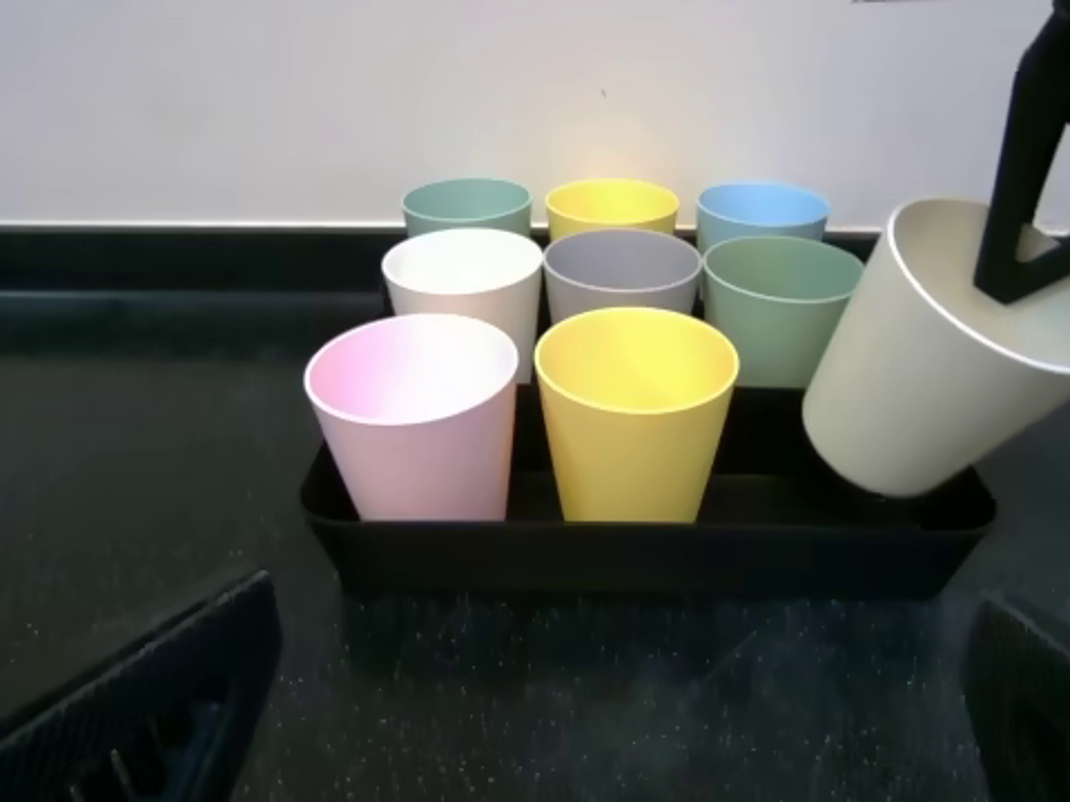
Approaching the pink cup at (409,382) to sweep it over to the white cup at (948,368): come at it from the left or right, in camera terms?

Left

To stack the pink cup at (409,382) on top of the white cup at (948,368), which way across the picture must the pink cup at (409,382) be moved, right or left?

Right

